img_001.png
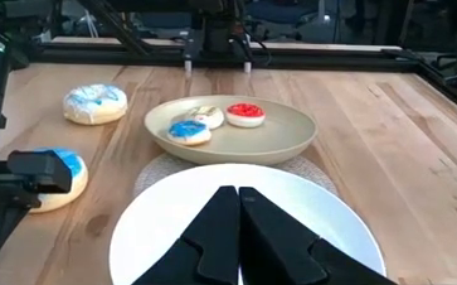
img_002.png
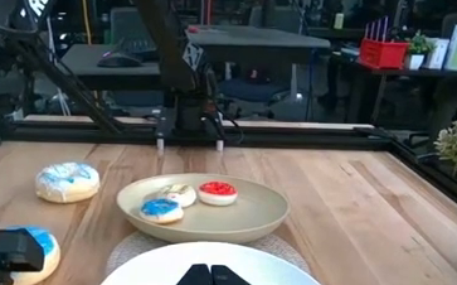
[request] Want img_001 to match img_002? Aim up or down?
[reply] up
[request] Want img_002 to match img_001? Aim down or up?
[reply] down
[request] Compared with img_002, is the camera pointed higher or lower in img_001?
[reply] lower
